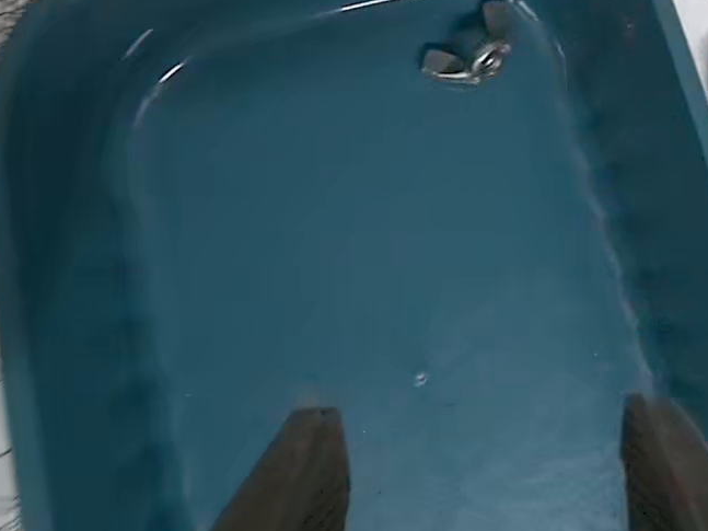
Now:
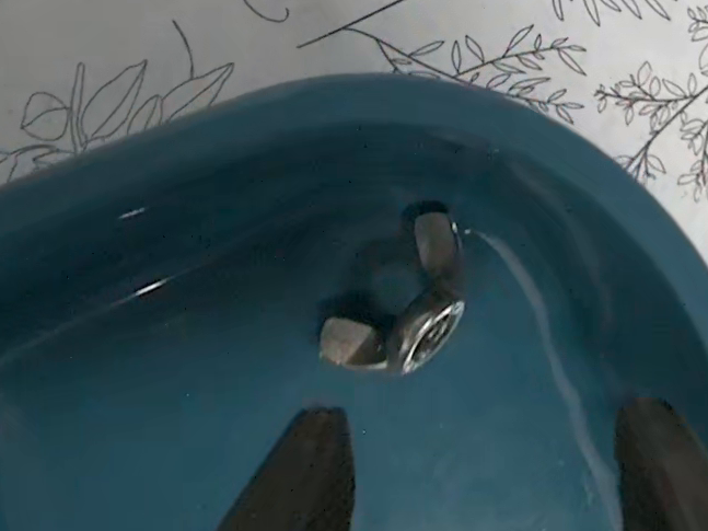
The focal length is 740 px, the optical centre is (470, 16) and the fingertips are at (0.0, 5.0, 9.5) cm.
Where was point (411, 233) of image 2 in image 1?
[482, 10]
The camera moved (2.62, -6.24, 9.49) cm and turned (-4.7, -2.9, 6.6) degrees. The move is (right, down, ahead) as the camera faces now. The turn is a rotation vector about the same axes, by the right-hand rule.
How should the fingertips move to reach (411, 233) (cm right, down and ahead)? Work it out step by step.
In image 1: (482, 10)
Lens distortion: small
Without the rotation = (482, 10) rotated by (4.7, 2.9, -6.6) degrees = (515, -54)
Shift in y = -54 - 233 = -287 px
Pixels from centre = -54 - 16 = -70 px
Depth = (focal length × move down - pixels from centre × move ahead) / shift = (740 × (-6.24) - (-70) × 9.49) / (-287) = (-4617.6 - (-664.3)) / (-287) = -3953.3 / (-287) = 13.8 cm
Right of the camera ≈ -1.1 cm
Down from the camera ≈ 3.8 cm
Offset = (right, down, depth) - fingertips = (-1.1, 3.8, 13.8) - (0.0, 5.0, 9.5) = (-1.1, -1.2, 4.3) cm
Would closing now pinch that exact spot? no
